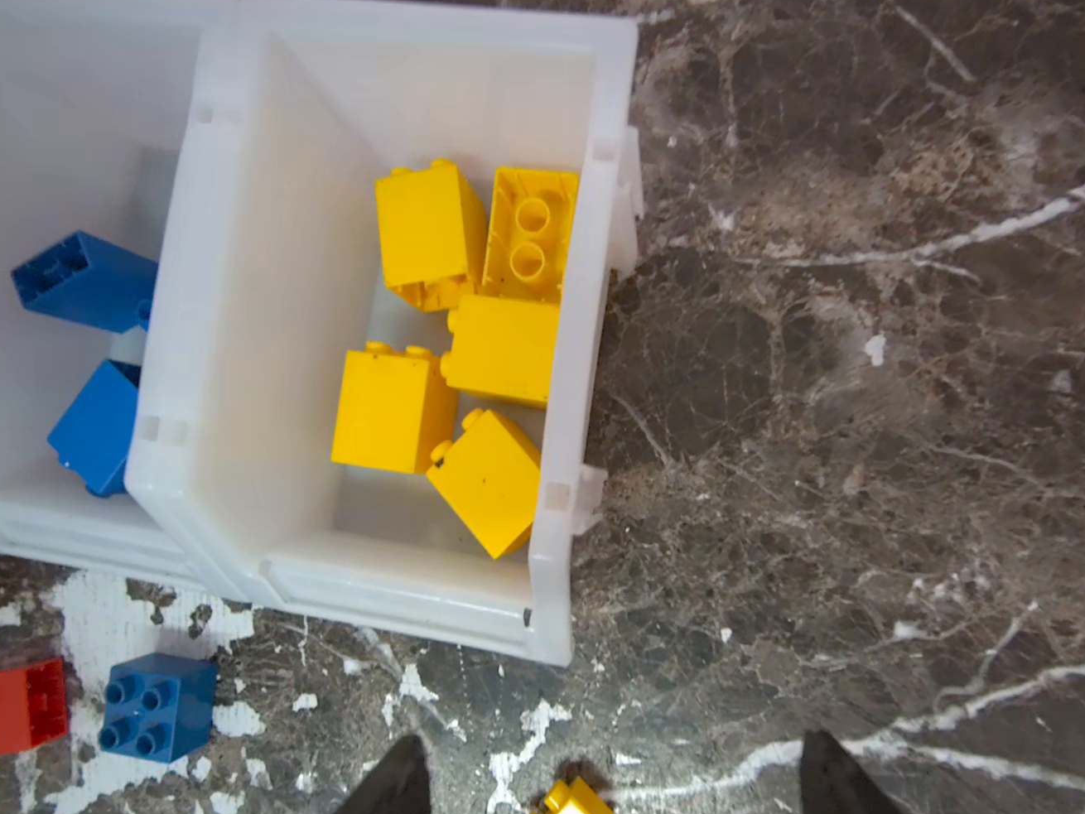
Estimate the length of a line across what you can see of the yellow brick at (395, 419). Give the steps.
True span ≈ 4.1 cm
Endpoints: (388, 469), (406, 348)
Apparent span = √((406 − 388)² + (469 − 348)²) = 122 px
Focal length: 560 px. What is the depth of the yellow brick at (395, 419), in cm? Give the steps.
Depth = focal length × true span / apparent span = 560 × 4.1 / 122 = 18.8 cm
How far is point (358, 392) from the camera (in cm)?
20.1
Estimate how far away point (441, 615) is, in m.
0.19
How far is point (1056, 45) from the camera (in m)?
0.22
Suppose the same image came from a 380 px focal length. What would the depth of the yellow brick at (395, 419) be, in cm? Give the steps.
Depth = focal length × true span / apparent span = 380 × 4.1 / 122 = 12.8 cm
